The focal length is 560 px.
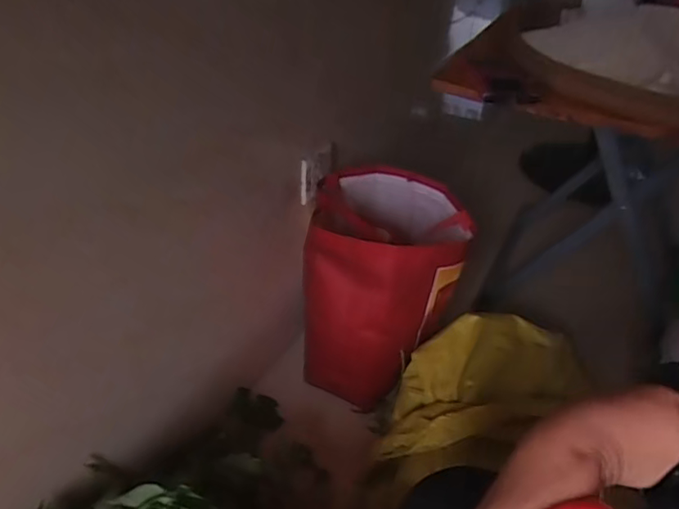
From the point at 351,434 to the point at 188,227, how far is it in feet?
1.740

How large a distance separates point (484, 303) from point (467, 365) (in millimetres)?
594

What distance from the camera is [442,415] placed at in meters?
0.898

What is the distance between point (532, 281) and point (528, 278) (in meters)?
0.017

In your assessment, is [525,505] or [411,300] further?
[411,300]

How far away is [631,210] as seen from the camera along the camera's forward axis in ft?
4.153

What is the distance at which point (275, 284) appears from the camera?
126.1cm

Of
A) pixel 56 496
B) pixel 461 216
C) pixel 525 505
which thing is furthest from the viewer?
pixel 461 216

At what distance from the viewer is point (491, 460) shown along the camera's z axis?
2.815ft

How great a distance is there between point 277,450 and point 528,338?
0.538 metres

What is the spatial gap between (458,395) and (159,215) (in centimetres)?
68.5

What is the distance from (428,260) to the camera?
0.988 meters

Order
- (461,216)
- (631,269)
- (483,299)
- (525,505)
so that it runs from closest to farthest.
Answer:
(525,505), (461,216), (631,269), (483,299)

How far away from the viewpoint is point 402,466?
0.859m

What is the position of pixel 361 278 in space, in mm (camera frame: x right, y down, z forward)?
(41, 44, 1015)

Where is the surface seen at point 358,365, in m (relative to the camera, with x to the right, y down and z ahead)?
(0.039, 0.226, 1.144)

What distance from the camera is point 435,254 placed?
3.212ft

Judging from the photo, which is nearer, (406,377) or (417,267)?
(417,267)

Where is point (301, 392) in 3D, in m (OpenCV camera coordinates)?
(-0.081, 0.294, 1.199)

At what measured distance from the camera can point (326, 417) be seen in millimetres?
1125

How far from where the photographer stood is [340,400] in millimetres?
1179

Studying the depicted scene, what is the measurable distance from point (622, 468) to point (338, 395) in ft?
2.960

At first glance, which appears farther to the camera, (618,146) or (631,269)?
(631,269)
